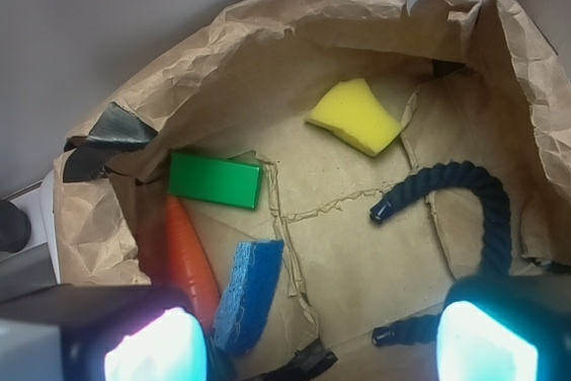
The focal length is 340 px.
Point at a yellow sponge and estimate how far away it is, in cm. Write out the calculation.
Position in the image: (349, 109)
Edge pixels: (327, 92), (383, 148)
Size in pixels = √((383 - 327)² + (148 - 92)²) = 79 px
True size ≈ 5.3 cm
Depth = focal length × true size / size in pixels = 340 × 5.3 / 79 = 22.8 cm
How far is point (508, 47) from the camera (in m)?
0.141
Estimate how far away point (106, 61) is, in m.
0.191
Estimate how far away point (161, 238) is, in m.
0.226
